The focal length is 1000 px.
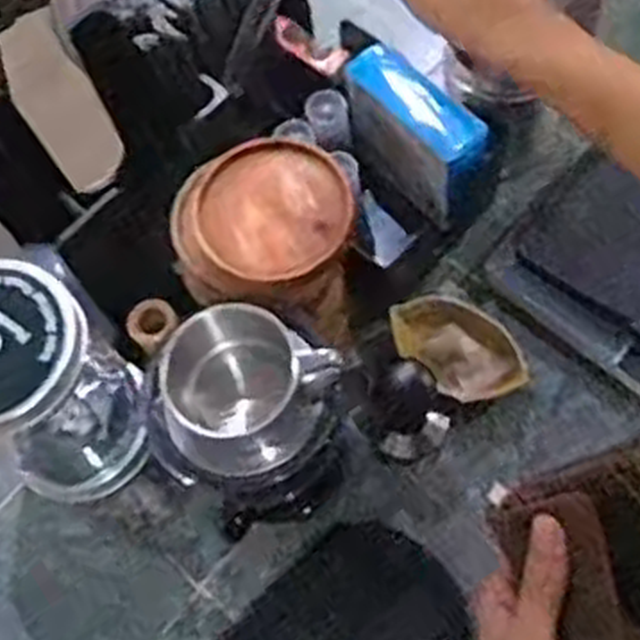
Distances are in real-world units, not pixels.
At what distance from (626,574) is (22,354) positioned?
0.304m

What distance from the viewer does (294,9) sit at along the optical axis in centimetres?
79.7

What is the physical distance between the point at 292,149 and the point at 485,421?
0.248m

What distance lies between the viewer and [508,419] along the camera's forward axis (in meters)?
0.720

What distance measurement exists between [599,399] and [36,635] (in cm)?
41.9

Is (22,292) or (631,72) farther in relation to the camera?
(22,292)

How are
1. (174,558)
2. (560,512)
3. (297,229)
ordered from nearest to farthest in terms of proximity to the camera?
(560,512)
(297,229)
(174,558)

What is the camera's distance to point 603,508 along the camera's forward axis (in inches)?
17.94

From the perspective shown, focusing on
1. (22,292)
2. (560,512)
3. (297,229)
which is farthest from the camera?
(297,229)

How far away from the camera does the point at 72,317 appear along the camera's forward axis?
51.5 centimetres

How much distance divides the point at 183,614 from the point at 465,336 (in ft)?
0.880

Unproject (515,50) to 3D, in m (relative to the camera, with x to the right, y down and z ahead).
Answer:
(0.094, -0.129, 0.468)

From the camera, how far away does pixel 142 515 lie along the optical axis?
2.355ft

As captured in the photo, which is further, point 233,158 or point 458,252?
point 458,252

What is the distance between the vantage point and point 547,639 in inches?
18.17

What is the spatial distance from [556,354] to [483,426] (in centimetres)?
7.8

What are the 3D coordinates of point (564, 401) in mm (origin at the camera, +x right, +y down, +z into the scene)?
(174, 58, 718)

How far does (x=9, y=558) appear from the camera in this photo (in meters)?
0.718

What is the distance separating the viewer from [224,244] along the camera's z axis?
597 millimetres

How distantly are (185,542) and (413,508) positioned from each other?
0.521 feet

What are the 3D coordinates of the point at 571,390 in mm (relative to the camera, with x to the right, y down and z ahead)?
(180, 50, 720)

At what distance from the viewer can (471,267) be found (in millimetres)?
763

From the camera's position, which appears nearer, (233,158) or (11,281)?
(11,281)
